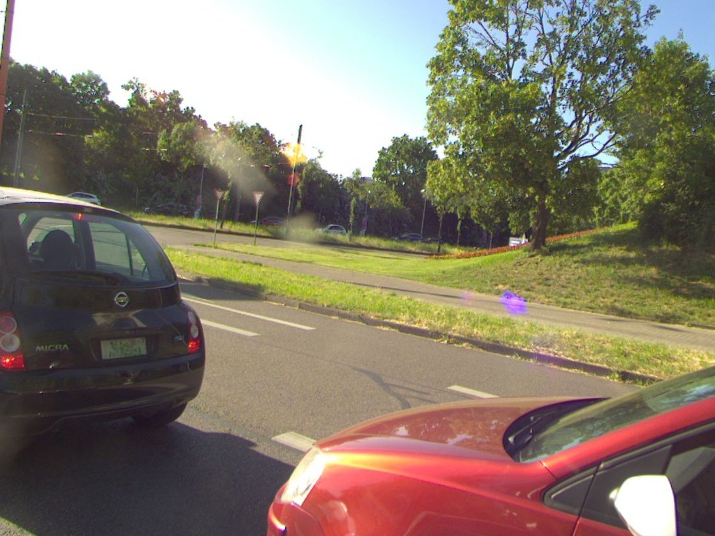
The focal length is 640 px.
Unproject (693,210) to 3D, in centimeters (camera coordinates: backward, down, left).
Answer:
(-2064, -181, -1099)

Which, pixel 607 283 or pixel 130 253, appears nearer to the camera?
pixel 130 253

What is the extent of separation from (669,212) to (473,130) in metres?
7.22

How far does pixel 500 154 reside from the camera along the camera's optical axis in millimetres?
22659

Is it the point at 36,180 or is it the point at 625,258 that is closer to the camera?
the point at 625,258

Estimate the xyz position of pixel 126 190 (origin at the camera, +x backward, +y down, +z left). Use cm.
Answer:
(-7441, -862, 2638)

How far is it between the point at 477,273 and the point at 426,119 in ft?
19.4

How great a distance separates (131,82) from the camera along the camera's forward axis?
75.2 meters

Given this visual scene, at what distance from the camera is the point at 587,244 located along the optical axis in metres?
23.8

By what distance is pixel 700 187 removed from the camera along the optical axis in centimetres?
1946

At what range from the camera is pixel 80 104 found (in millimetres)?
71120

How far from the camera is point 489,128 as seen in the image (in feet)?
64.2

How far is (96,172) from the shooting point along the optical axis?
72.6 metres

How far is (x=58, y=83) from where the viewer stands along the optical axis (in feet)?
236

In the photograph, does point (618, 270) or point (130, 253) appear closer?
point (130, 253)

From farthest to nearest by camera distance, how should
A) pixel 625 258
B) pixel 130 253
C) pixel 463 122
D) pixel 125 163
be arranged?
pixel 125 163 → pixel 463 122 → pixel 625 258 → pixel 130 253

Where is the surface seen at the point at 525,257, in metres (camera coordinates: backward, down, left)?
(-24.11, -0.40, -6.35)

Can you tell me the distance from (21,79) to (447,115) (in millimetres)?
60363

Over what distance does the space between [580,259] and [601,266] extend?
4.18 feet

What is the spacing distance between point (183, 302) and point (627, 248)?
20.2m

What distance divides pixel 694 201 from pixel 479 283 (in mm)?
7312

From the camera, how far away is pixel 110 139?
3067 inches

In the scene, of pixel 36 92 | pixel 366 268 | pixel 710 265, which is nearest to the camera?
pixel 710 265
